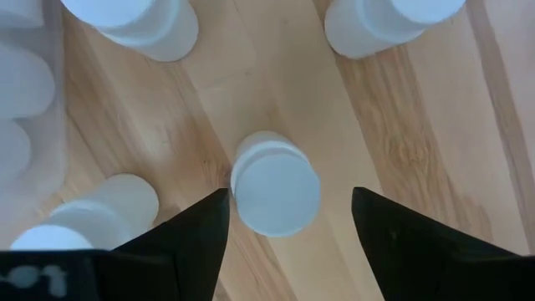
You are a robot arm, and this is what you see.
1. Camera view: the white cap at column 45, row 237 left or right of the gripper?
Left for the white cap at column 45, row 237.
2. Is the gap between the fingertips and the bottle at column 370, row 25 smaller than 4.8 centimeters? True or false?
False
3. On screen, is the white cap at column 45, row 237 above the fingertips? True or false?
False.
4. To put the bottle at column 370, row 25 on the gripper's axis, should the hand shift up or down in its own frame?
You'd move up.
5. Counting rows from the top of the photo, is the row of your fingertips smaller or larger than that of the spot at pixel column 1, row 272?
The row number is smaller for the fingertips.
